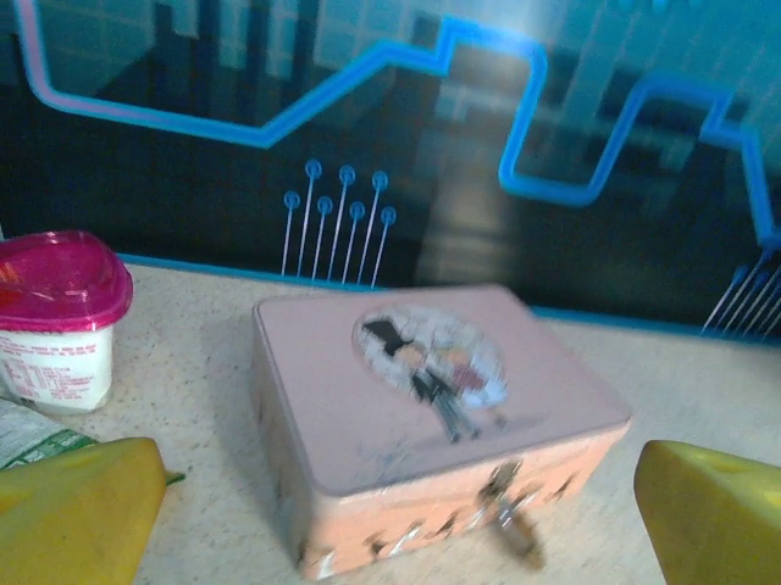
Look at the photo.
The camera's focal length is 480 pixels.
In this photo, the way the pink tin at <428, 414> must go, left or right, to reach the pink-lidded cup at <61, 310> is left.
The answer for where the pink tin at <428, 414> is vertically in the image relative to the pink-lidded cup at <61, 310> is down.
